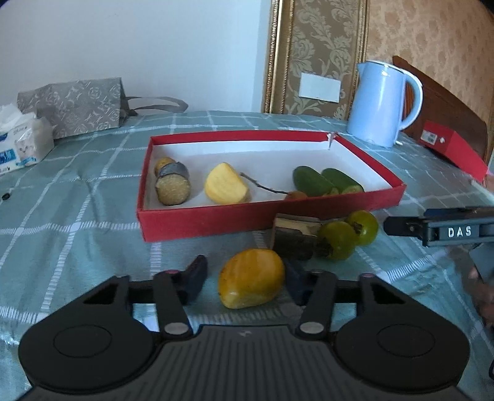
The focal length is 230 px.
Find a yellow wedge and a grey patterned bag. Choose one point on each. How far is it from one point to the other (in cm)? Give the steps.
Yellow wedge: at (225, 185), depth ≈ 23.0 cm
Grey patterned bag: at (74, 105), depth ≈ 37.4 cm
Offset in the image plane ≈ 41.2 cm
Depth offset = 37.4 − 23.0 = 14.4 cm
Distance = √(offset in the image plane² + depth offset²) = √(41.2² + 14.4²) = 43.6 cm
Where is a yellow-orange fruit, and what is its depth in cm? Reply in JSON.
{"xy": [251, 278], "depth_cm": 13.8}
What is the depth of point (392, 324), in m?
0.054
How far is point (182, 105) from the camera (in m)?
0.584
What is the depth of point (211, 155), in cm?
33.7
